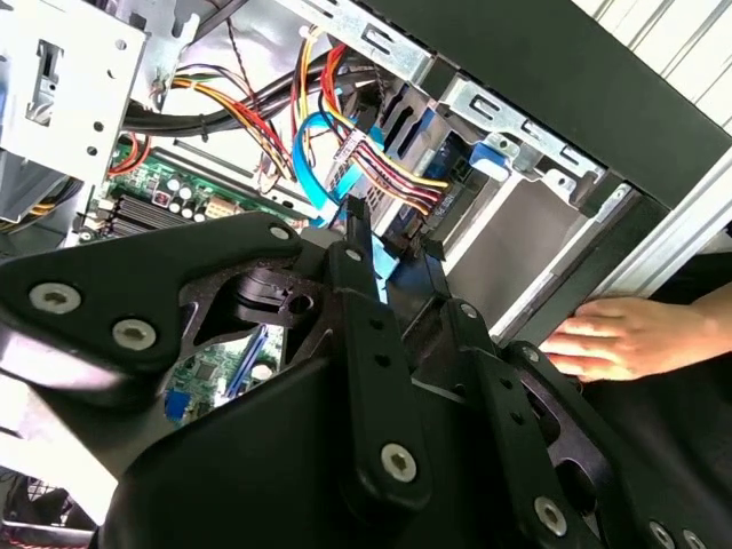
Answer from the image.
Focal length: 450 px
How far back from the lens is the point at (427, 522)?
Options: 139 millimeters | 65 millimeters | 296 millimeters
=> 65 millimeters
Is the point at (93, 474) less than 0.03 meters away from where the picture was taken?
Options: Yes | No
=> No
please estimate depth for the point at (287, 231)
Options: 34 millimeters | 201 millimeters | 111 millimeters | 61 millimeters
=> 111 millimeters
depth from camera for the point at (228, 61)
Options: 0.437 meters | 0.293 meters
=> 0.293 meters
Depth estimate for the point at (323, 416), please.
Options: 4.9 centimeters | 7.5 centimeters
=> 7.5 centimeters
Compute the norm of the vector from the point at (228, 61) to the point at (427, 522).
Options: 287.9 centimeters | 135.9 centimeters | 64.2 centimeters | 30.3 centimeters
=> 30.3 centimeters
